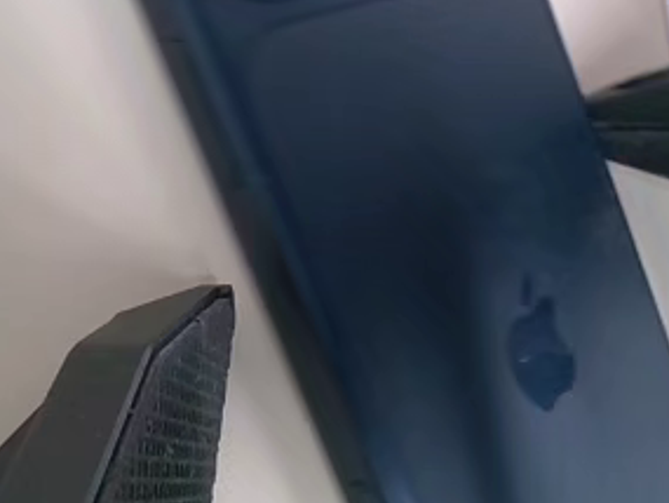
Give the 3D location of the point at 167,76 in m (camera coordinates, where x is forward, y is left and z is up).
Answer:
(0.108, 0.019, 0.020)

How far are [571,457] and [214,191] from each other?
0.070m

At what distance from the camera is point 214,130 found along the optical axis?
0.106 metres

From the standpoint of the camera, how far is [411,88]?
0.411 feet

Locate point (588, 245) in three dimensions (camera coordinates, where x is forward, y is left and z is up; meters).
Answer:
(0.155, -0.043, 0.001)

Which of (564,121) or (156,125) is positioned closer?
(156,125)

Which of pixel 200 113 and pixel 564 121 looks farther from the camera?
pixel 564 121

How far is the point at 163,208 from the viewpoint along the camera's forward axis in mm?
106

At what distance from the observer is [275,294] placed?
0.111 m

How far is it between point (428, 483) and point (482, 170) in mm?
46

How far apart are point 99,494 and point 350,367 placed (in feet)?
0.160

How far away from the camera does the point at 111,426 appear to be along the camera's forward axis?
2.76 inches

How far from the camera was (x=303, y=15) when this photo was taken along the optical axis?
11.2 cm

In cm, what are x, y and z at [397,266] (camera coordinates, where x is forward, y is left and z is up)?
(11.8, -0.8, -0.2)

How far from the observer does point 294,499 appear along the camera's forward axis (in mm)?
116

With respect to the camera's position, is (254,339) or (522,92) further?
(522,92)

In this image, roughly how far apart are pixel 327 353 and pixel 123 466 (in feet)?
0.143

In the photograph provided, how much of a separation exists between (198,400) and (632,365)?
0.094 metres

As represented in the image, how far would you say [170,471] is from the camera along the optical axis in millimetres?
80

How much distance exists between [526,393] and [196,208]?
57 millimetres

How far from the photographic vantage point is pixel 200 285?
0.104m
